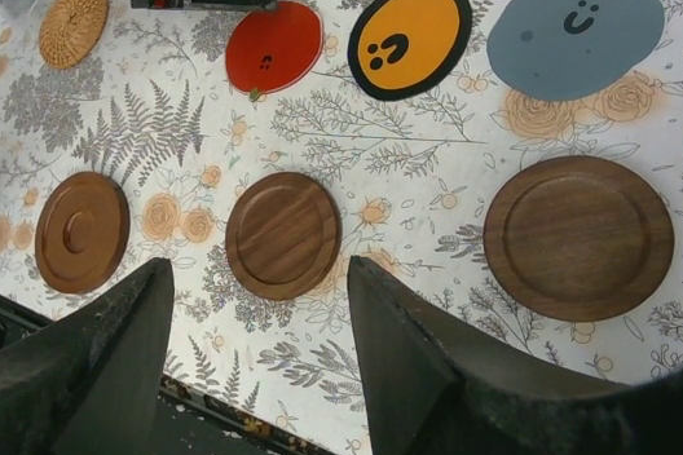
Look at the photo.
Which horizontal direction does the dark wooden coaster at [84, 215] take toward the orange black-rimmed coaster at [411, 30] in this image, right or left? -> right
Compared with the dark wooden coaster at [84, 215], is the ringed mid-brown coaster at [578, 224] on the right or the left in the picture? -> right
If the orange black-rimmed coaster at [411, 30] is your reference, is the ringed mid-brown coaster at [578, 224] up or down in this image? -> down
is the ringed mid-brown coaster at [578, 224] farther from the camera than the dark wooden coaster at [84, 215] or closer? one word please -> closer
